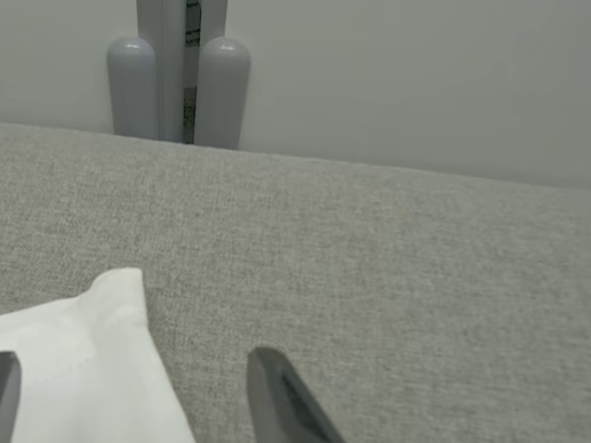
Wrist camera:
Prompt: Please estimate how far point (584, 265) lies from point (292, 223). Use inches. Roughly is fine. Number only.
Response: 4

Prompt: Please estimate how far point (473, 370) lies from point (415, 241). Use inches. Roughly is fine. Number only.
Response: 2

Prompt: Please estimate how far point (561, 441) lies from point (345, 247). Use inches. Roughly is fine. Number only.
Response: 3

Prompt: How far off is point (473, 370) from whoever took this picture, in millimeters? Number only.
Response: 187

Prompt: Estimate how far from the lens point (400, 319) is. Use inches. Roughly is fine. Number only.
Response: 8

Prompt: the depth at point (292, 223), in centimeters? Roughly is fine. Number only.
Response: 20

